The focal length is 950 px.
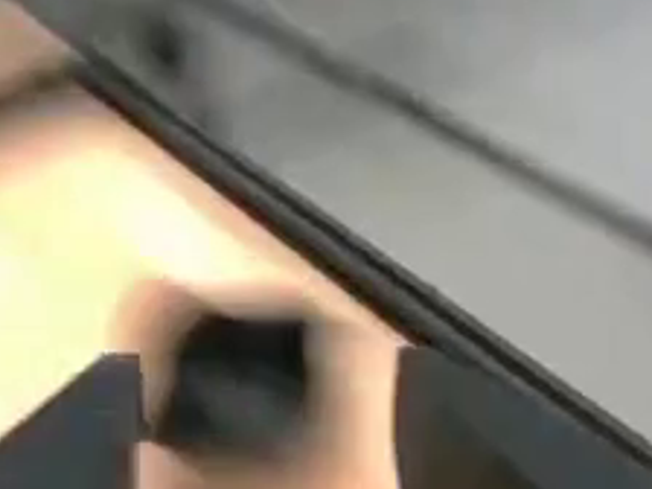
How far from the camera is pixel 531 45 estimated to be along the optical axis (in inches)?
102.22

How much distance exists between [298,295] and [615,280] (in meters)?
1.426

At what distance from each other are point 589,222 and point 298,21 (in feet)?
3.870

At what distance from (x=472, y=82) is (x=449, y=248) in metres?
0.689

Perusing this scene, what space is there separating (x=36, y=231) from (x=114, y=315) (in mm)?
102

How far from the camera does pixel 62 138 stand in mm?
648

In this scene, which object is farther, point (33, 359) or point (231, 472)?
point (33, 359)

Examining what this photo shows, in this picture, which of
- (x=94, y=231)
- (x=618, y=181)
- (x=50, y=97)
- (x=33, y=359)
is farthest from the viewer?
(x=618, y=181)

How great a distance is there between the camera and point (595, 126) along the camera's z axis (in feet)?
7.433

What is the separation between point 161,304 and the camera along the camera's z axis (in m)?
0.501

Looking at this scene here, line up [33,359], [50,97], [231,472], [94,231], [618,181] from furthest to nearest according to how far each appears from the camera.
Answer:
[618,181], [50,97], [94,231], [33,359], [231,472]

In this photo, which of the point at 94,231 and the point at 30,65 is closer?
the point at 94,231

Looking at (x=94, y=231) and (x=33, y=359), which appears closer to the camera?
(x=33, y=359)

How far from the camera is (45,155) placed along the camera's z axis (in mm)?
631

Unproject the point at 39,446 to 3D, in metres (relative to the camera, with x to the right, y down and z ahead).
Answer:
(-0.024, 0.017, 0.076)

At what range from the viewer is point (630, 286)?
5.944 ft

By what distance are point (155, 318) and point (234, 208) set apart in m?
0.106

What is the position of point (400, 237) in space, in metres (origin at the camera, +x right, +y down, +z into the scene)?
(0.139, -0.016, 1.944)

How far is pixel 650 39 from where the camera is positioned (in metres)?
2.595

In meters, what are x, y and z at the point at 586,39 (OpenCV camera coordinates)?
(0.670, -0.544, 2.611)

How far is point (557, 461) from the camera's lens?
0.263ft

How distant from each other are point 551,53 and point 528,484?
2.583 meters

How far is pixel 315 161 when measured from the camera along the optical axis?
218.0cm
